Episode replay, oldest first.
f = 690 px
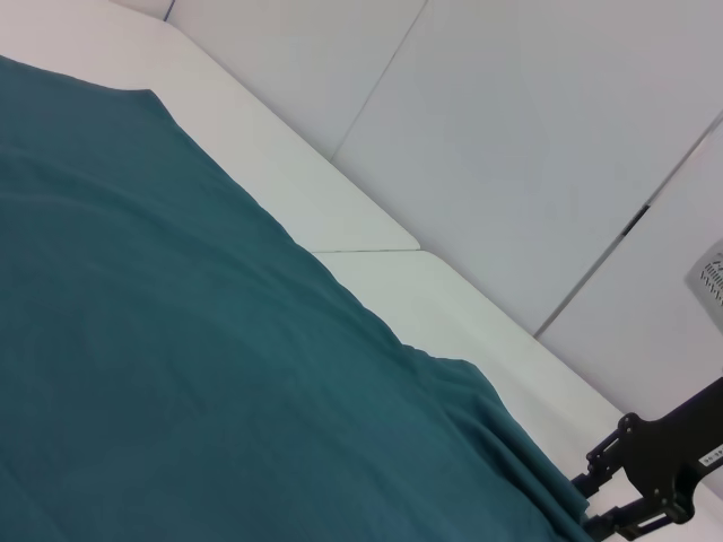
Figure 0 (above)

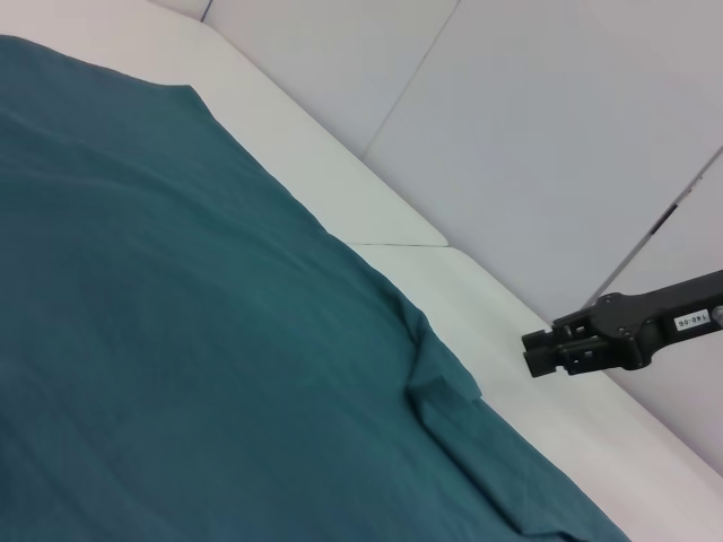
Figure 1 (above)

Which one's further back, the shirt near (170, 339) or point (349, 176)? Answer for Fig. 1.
Point (349, 176), I'd say.

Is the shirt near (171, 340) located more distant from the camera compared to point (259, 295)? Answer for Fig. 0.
No

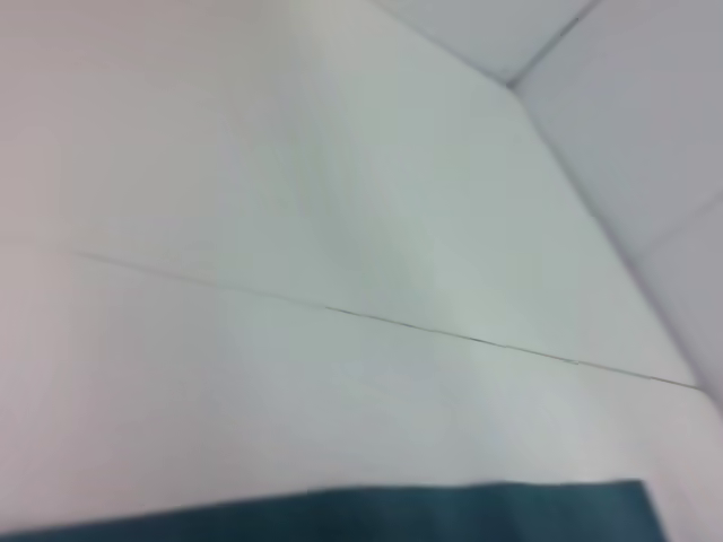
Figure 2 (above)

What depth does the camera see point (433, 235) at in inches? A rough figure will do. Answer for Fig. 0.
It's 36in away.

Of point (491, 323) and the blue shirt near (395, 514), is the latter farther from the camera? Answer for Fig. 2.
No

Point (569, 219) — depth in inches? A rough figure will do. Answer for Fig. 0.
32in.

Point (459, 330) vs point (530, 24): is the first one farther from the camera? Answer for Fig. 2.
No

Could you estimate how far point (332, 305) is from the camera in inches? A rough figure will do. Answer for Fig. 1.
22in or so.

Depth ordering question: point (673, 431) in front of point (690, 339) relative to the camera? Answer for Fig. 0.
Yes

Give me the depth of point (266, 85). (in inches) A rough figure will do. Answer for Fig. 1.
Roughly 41in.

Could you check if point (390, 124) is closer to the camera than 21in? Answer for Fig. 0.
No

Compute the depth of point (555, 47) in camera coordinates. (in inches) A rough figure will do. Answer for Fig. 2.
The camera is 45in from point (555, 47).

